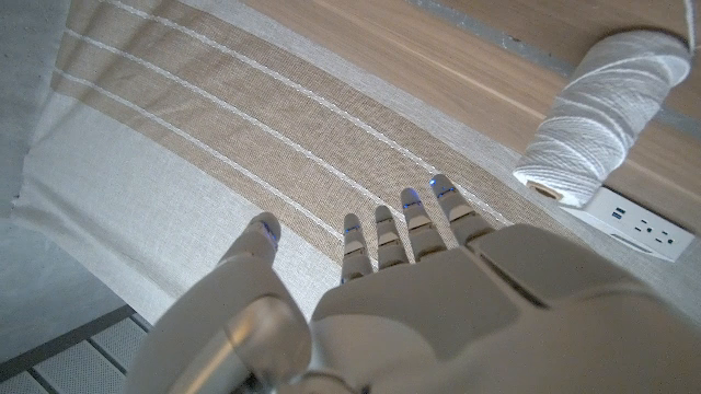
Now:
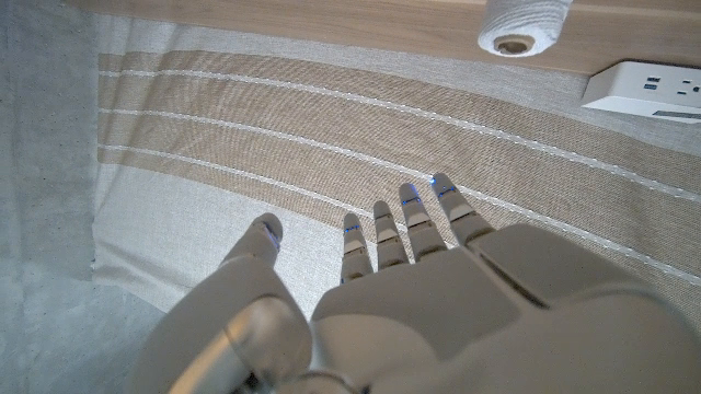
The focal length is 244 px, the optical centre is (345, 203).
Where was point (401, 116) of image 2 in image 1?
[402, 159]
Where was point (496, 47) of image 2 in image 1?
[528, 184]
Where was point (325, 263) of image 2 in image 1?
[292, 276]
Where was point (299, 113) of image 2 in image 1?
[302, 120]
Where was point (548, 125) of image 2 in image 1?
[527, 213]
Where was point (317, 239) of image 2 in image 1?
[289, 250]
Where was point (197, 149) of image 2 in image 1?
[179, 117]
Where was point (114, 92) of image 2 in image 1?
[91, 17]
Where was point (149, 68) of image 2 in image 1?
[142, 7]
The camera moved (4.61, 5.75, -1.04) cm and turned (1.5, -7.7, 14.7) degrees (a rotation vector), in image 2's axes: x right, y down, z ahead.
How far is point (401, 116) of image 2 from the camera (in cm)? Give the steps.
Same point in image 1: (402, 159)
Lens distortion: small, but non-square pixels can throw off triangulation
Depth: about 49.7 cm
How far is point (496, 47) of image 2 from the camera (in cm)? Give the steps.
Same point in image 1: (528, 184)
Lens distortion: small, but non-square pixels can throw off triangulation
Depth: about 17.6 cm
